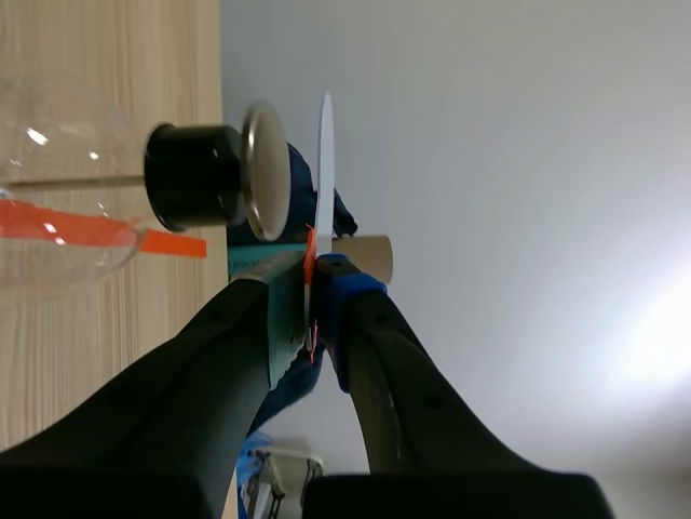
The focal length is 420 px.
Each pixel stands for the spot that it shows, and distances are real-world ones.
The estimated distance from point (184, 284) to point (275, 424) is 1596 mm.
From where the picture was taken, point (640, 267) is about 1142 mm away.
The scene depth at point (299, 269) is 122 mm.
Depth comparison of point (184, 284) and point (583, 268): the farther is point (583, 268).
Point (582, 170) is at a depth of 966 mm.
